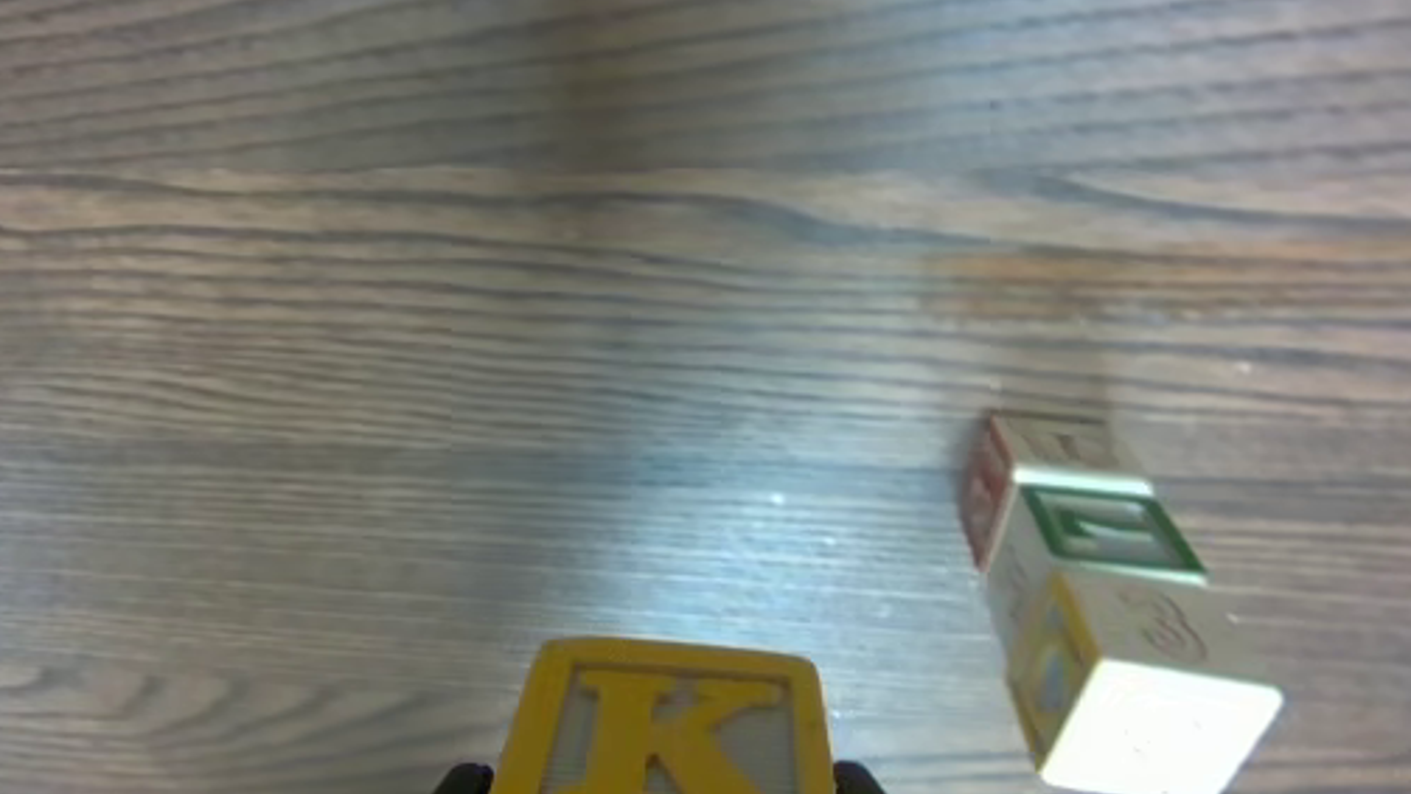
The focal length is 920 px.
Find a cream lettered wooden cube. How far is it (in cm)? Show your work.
Location: (1064, 453)
Edge pixels: (959, 506), (1112, 436)
Size in the image = √((1112 - 959)² + (506 - 436)²) = 168 px
Physical size ≈ 3.8 cm
Distance from the camera = focal length · physical size / size in the image = 920 · 3.8 / 168 = 20.8 cm
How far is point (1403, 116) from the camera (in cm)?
18.1
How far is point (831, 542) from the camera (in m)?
0.25
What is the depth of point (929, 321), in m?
0.21
